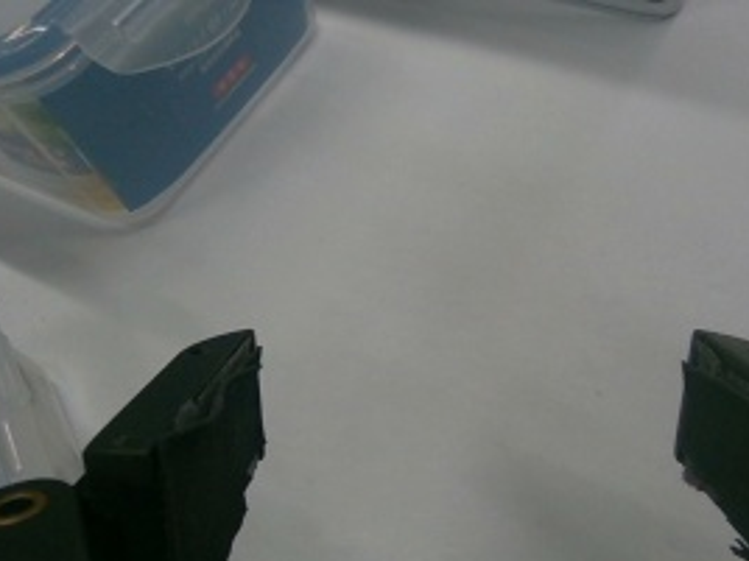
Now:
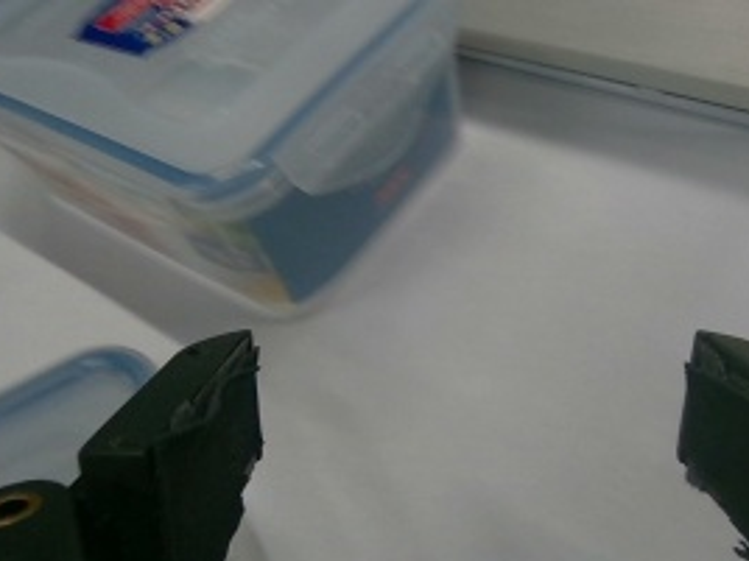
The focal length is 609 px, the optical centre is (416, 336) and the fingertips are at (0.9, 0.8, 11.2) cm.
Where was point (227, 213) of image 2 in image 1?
[13, 92]
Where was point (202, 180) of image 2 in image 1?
out of view
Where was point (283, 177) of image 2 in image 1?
[78, 49]
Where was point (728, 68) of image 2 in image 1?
out of view
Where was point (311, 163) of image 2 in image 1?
[115, 36]
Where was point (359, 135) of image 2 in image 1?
[175, 5]
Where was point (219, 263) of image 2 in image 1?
[29, 165]
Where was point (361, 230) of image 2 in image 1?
[201, 126]
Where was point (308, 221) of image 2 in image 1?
[130, 112]
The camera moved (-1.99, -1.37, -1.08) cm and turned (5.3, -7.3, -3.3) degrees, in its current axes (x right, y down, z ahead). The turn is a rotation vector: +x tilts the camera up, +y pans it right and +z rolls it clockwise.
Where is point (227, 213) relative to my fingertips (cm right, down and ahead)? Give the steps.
Match in image 1: (13, 92)
Lens distortion: small
With the camera's turn undone = (13, 92) rotated by (-5.3, 7.3, 3.3) degrees = (138, 151)
Disparity in x = 138 − 227 = -89 px
Pixels from centre = 138 − 416 = -278 px
Depth = (focal length × move right − pixels from centre × move ahead) / disparity = (609 × (-1.99) − (-278) × (-1.08)) / (-89) = (-1211.91 − 300.24) / (-89) = -1512.15 / (-89) = 17.0 cm
Right of the camera = (x − centre x) × depth / focal length = (227 − 416) × 17.0 / 609 = -5.3 cm
Down from the camera = (y − centre y) × depth / focal length = (213 − 336) × 17.0 / 609 = -3.4 cm
Offset = (right, down, depth) − fingertips = (-5.3, -3.4, 17.0) − (0.9, 0.8, 11.2) = (-6.2, -4.2, 5.8) cm
Between the fingers? no
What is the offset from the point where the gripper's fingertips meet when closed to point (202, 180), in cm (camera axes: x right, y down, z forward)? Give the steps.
Match in image 1: out of view, so can't triangulate
Estimated depth ≈ 16.3 cm
Right of the camera = (x − centre x) × depth / focal length = (202 − 416) × 16.3 / 609 = -5.7 cm
Down from the camera = (y − centre y) × depth / focal length = (180 − 336) × 16.3 / 609 = -4.2 cm
Offset = (right, down, depth) − fingertips = (-5.7, -4.2, 16.3) − (0.9, 0.8, 11.2) = (-6.6, -5.0, 5.1) cm
Between the fingers? no
